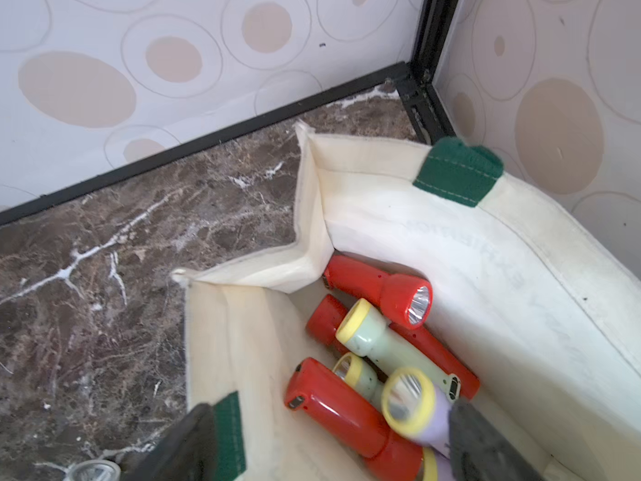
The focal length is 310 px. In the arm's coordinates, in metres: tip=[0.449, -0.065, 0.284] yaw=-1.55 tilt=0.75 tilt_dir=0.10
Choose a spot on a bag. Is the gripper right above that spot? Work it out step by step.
Bag: at (603, 393)
Where the gripper would land: (349, 365)
Gap right in the picture ≈ 0.155 m
Gap up in the picture ≈ -0.006 m
Picture right, in the arm's axes = (cos(yaw), sin(yaw)) = (cos(-1.55), sin(-1.55)) = (0.021, -1.000)
Picture up, in the arm's axes = (-sin(yaw), cos(yaw)) = (1.000, 0.021)
Move = gap right × picture right + gap up × picture up = 0.155 × (0.021, -1.000) + (-0.006) × (1.000, 0.021) = (-0.003, -0.155) m
New position = tip + move = (0.449, -0.065) + (-0.003, -0.155) = (0.446, -0.220) m
Length of the move = √((-0.003)² + (-0.155)²) = 0.155 m
Lined up (within 0.02 m)? 0.155 ≥ 0.02, so no
